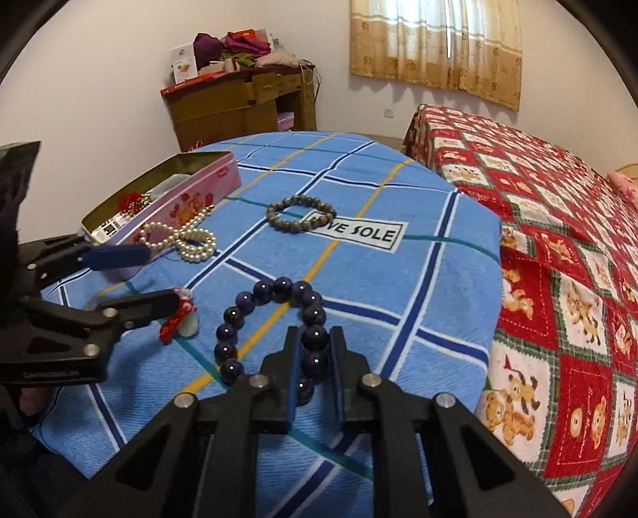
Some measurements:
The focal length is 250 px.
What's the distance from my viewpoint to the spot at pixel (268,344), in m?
About 0.135 meters.
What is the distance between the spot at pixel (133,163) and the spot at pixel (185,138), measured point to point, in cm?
About 38.5 centimeters.
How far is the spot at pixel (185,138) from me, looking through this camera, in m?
About 1.219 meters.
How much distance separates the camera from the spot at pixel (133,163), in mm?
About 989 millimeters.
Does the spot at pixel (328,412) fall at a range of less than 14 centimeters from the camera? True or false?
True.
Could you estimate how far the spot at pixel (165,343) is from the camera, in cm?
About 13.7 centimeters.
